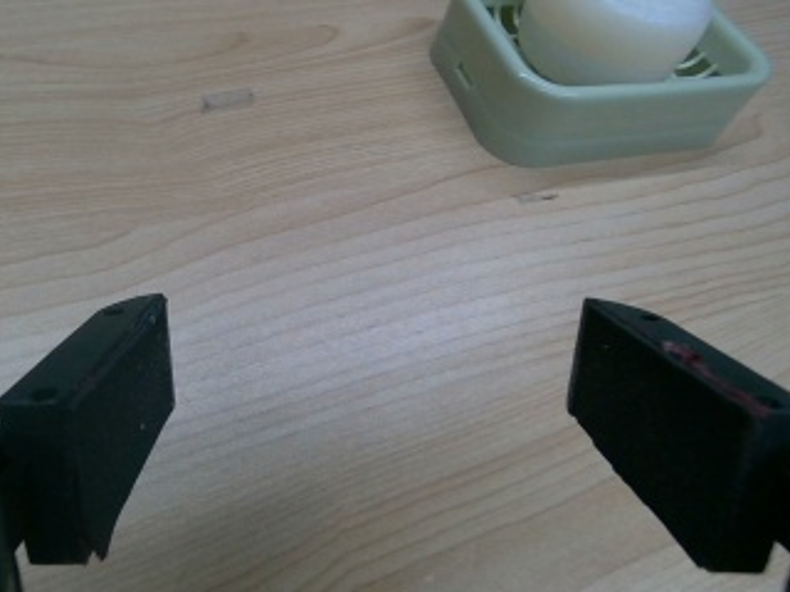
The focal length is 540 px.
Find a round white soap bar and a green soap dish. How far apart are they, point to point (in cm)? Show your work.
Round white soap bar: pixel (596, 43), depth ≈ 19.5 cm
Green soap dish: pixel (546, 124), depth ≈ 19.8 cm
Difference across the image ≈ 3.4 cm
Depth difference = 19.8 − 19.5 = 0.3 cm
Straight-line distance = √(difference across the image² + depth difference²) = √(3.4² + 0.3²) = 3.4 cm
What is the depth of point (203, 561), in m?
0.13
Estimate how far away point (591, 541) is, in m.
0.14
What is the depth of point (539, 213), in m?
0.20
